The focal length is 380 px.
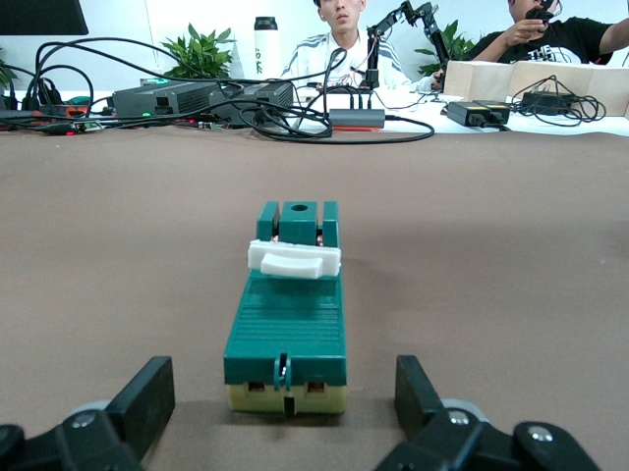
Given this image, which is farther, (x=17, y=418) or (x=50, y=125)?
(x=50, y=125)

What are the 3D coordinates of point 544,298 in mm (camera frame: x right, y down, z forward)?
(124, 32, 205)

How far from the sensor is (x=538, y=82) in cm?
81.2

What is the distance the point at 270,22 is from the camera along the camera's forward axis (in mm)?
1035

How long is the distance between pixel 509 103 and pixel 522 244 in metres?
0.72

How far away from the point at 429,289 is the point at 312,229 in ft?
0.26

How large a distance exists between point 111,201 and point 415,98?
2.786 ft

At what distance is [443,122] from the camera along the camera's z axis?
0.71 meters

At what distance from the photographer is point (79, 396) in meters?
0.15

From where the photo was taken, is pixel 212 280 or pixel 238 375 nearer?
pixel 238 375

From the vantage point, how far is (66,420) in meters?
0.10

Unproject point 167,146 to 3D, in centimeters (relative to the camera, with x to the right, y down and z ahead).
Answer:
(-20.5, -12.7, 51.8)

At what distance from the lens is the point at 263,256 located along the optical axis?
6.10 inches

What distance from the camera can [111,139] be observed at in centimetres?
56.4

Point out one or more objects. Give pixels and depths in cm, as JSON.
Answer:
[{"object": "load switch", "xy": [289, 318], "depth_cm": 14.8}]

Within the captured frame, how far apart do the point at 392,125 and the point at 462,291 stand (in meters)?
0.49

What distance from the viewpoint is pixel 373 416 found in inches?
5.55

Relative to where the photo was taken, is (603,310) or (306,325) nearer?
(306,325)
